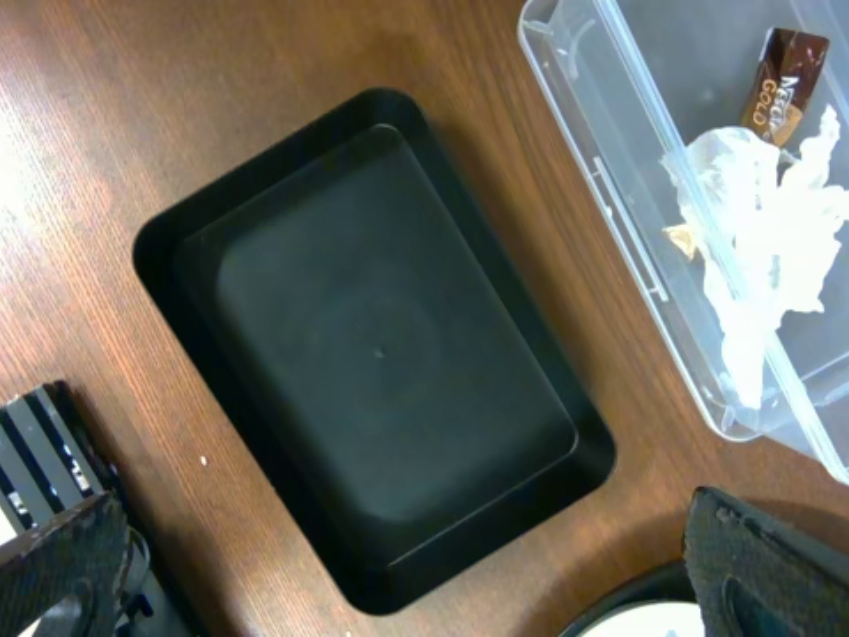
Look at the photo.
the shallow black tray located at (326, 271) forward distance from tips along the approach axis: 271 millimetres
sideways move to the shallow black tray: left: 55 millimetres
